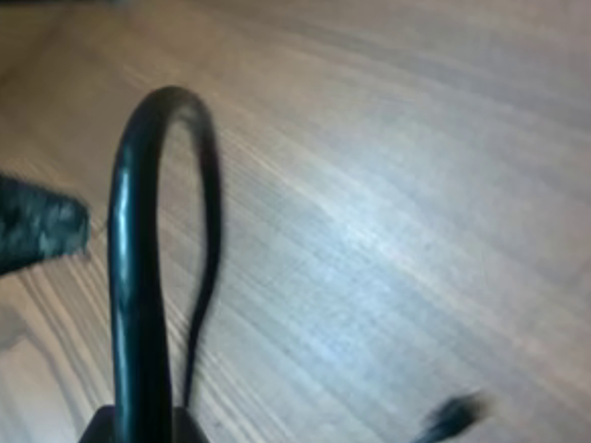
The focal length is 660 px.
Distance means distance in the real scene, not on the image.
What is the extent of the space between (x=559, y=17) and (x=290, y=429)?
1.106 ft

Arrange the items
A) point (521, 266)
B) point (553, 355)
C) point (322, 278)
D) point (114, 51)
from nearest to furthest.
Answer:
point (553, 355) < point (521, 266) < point (322, 278) < point (114, 51)

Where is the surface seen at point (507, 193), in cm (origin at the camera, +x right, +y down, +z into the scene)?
(12.7, -1.8, 44.7)

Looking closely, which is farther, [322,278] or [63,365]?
[63,365]

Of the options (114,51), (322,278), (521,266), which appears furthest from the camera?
(114,51)

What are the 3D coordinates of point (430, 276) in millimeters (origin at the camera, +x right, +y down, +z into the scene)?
(80, 33, 438)

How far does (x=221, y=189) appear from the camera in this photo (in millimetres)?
524

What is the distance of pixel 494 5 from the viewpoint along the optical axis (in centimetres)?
52.5

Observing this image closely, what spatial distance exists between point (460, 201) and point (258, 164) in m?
0.156

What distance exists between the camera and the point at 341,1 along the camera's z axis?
0.588 m

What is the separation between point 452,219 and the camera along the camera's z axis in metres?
0.451

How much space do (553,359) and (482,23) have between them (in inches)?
10.07

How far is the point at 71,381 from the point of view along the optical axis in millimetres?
491

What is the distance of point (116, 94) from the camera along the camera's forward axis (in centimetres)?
64.1

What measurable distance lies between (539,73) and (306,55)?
18.0 cm

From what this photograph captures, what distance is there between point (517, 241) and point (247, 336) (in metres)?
0.178

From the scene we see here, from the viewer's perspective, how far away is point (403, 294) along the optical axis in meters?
0.437

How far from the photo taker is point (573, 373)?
385 mm

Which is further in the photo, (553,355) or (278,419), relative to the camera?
(278,419)

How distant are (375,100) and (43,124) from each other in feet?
1.166

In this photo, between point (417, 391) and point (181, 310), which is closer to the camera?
point (417, 391)

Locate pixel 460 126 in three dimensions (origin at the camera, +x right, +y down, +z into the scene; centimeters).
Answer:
(10.9, -6.6, 48.2)

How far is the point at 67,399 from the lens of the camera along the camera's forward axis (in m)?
0.485
